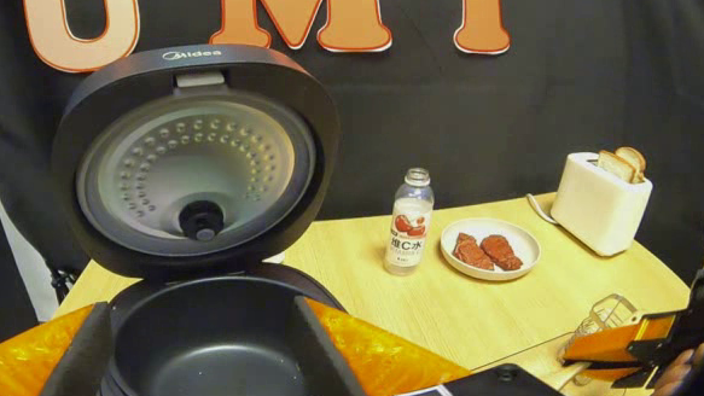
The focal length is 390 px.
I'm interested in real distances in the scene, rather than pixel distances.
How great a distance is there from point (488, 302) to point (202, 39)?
2.352 ft

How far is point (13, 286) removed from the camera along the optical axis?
76.1 centimetres

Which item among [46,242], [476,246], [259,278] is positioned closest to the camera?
[259,278]

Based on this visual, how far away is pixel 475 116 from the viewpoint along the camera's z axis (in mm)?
806

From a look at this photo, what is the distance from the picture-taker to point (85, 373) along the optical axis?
9.3 cm

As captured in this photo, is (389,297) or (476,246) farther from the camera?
(476,246)

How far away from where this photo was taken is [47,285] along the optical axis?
0.879 metres

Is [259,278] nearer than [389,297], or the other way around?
[259,278]

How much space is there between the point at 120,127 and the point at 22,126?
0.757 m

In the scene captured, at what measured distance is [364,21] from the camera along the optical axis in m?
0.661

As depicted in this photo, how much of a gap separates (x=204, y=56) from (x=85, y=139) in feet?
0.339

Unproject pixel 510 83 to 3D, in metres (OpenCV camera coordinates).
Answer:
(0.378, -0.256, 0.789)

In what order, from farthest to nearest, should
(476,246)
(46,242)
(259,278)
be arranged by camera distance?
(46,242) → (476,246) → (259,278)

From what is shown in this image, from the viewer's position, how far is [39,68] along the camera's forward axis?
58.4 cm

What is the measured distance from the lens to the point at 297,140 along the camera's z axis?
30.5 centimetres

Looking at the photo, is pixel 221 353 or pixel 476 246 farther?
pixel 476 246

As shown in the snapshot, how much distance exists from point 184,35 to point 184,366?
621mm

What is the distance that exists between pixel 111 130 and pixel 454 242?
643 millimetres

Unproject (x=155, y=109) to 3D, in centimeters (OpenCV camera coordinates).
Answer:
(-12.5, -6.5, 21.9)

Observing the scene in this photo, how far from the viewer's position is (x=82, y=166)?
220 millimetres

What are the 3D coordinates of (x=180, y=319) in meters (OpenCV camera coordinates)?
(-0.168, 0.152, 0.364)

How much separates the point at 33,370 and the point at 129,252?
0.270 m

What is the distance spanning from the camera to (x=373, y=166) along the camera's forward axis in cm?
81.6
